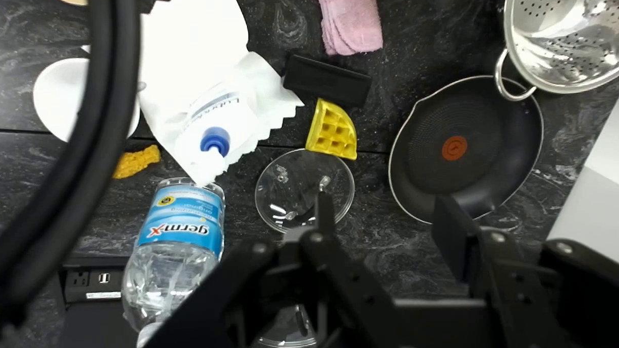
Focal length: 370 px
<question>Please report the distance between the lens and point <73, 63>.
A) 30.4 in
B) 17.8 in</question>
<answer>B</answer>
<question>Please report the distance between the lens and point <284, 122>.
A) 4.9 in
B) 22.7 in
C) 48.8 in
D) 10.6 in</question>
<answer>B</answer>
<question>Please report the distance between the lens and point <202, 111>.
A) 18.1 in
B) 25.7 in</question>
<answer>A</answer>
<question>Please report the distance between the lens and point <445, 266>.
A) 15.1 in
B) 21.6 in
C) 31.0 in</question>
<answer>C</answer>
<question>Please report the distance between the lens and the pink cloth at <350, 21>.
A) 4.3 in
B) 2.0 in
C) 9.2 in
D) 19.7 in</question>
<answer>D</answer>
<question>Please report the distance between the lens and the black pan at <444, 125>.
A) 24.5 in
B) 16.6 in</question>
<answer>A</answer>
